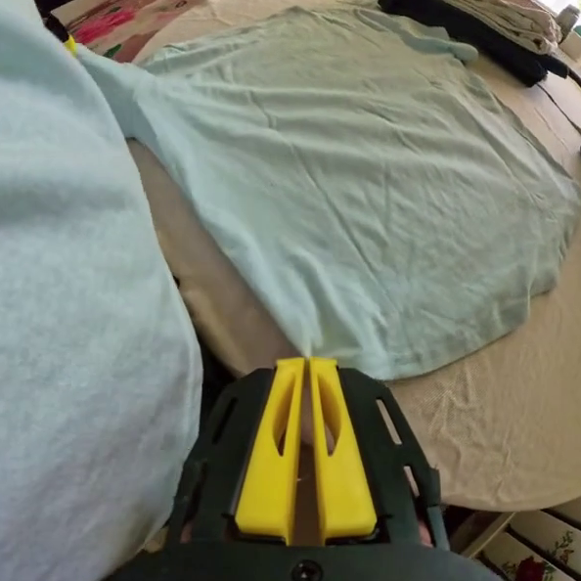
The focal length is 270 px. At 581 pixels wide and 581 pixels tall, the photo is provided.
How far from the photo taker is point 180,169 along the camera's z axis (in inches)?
10.84

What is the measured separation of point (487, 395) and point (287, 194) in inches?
10.90

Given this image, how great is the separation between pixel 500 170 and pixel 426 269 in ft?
0.67

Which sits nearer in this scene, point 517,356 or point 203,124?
point 517,356

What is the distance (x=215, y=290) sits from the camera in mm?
238

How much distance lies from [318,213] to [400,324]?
125mm

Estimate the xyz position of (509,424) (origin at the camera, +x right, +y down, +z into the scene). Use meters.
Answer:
(0.230, 0.124, 0.204)

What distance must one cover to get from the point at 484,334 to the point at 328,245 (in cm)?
17.4

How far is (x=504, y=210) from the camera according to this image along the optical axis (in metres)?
0.27

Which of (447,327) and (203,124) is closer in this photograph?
(447,327)

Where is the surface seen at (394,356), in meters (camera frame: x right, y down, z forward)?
(0.090, 0.054, 0.220)

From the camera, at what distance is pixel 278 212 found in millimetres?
258

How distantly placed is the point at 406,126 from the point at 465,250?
0.550 ft

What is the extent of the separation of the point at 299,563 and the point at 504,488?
31.2 centimetres

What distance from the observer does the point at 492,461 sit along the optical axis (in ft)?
0.63

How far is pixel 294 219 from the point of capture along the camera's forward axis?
256 millimetres

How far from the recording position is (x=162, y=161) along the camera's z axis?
0.28 metres

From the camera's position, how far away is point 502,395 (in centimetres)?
21.2

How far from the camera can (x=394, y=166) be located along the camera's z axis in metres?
0.27

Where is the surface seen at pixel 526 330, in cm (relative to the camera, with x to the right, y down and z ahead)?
(25.8, 2.6, 23.2)
